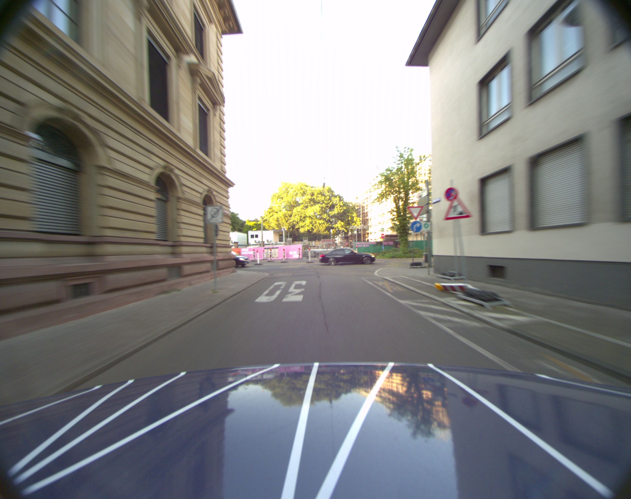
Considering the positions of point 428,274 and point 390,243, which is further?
point 390,243

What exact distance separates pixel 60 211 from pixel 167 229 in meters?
3.62

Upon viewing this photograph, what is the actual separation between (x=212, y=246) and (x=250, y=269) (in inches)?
259

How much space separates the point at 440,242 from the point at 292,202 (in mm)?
48021

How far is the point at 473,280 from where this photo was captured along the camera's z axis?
27.9ft

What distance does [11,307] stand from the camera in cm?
381

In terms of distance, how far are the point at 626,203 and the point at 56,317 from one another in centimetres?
1148

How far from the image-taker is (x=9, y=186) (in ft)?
13.0

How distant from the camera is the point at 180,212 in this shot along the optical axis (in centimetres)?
904

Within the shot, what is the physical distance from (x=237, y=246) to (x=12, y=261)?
136 feet

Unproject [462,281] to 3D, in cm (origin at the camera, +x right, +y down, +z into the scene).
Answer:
(592, 120, 899)

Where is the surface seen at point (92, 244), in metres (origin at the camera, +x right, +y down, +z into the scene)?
(-5.62, -0.17, 5.56)

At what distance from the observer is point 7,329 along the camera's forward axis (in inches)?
148

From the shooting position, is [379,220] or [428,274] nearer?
[428,274]

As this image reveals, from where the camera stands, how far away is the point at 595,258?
4.73m

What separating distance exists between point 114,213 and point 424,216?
15.7 meters

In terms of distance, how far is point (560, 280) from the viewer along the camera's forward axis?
5435 millimetres

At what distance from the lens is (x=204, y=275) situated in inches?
417

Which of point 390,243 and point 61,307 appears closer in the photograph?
point 61,307

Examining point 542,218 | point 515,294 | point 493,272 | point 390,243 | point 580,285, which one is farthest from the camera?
point 390,243

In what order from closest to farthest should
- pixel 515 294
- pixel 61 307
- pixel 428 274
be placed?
pixel 61 307 < pixel 515 294 < pixel 428 274

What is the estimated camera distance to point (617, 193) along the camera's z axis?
4.36 m

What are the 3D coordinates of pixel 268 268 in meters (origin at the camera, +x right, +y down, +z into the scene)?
(-4.09, 1.43, 18.61)
